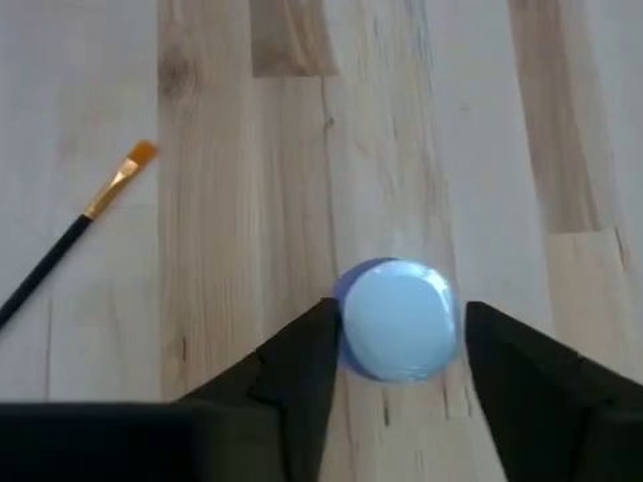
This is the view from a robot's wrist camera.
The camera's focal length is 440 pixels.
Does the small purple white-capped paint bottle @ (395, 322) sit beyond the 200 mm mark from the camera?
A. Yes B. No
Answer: B. No
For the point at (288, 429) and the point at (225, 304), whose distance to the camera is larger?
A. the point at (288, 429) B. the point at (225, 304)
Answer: B. the point at (225, 304)
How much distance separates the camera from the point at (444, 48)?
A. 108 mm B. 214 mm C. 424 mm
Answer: B. 214 mm
